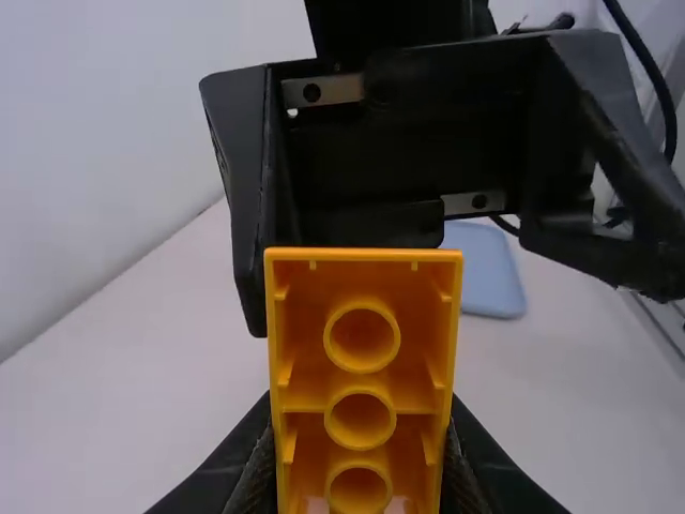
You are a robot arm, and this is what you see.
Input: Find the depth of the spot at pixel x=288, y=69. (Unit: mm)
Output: around 134 millimeters
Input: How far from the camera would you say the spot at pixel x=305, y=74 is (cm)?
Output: around 13.6 centimeters
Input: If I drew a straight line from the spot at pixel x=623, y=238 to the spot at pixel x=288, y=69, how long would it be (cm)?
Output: around 10.7 centimeters
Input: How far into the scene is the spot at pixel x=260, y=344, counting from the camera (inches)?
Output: around 17.5 inches
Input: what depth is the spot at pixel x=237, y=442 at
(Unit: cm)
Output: around 6.7 centimeters
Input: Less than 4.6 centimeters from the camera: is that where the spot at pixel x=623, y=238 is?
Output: no
